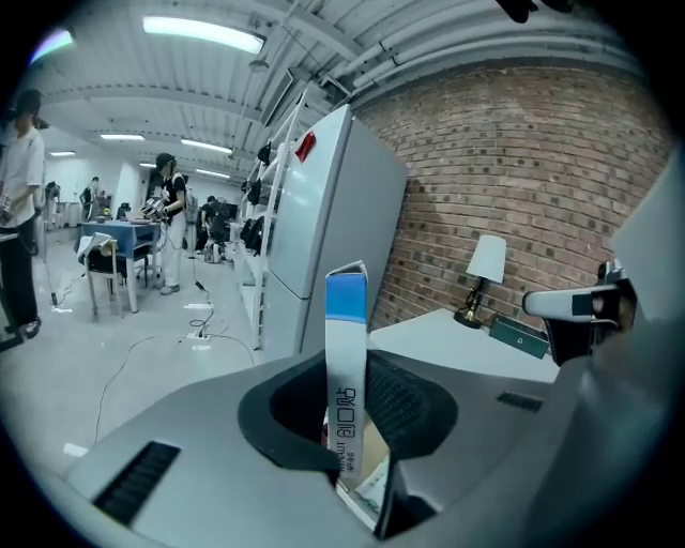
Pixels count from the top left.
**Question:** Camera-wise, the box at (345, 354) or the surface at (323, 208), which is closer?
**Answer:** The box at (345, 354) sits closer.

